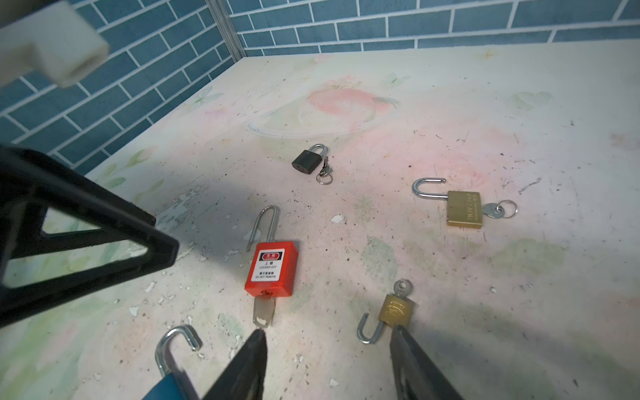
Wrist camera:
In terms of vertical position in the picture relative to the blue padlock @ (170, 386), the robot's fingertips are further up.
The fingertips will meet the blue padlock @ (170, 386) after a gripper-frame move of 5in left, 4in down and 2in forward.
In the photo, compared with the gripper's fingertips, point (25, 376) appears lower.
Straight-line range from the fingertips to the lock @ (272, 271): 5in.
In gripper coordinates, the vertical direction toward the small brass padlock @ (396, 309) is down.
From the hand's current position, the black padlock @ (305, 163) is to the left.
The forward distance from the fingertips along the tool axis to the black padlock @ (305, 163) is 9in.
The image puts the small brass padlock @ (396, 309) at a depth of 7in.
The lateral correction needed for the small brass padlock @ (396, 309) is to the right.
